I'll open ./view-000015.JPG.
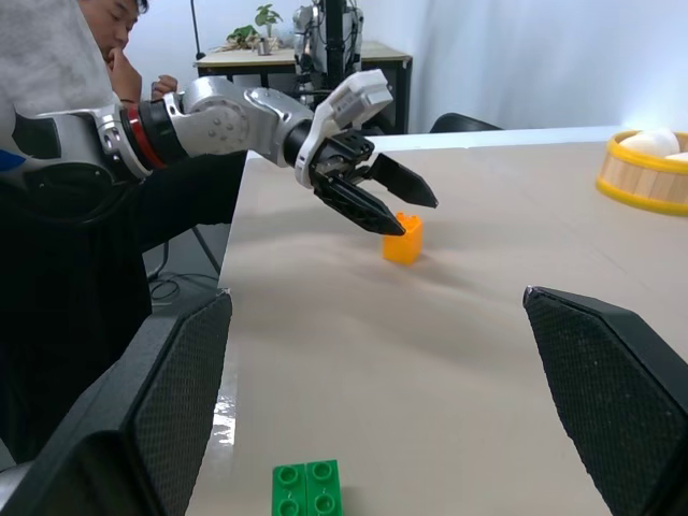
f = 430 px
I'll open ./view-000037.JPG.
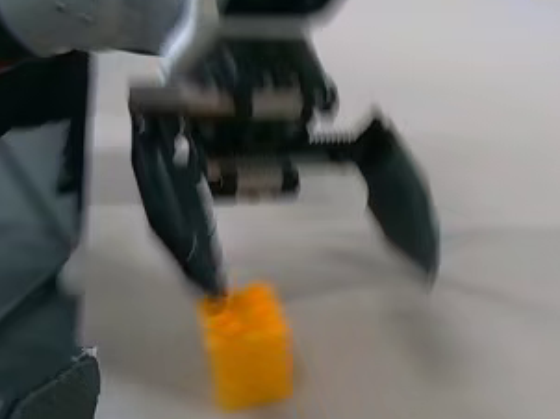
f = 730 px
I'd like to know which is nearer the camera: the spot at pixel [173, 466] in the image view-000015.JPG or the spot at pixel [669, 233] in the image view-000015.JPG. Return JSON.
{"result": "spot at pixel [173, 466] in the image view-000015.JPG"}
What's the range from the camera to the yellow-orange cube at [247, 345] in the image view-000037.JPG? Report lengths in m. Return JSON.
{"result_m": 0.268}
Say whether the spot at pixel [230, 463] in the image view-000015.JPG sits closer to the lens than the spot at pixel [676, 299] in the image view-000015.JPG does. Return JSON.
{"result": true}
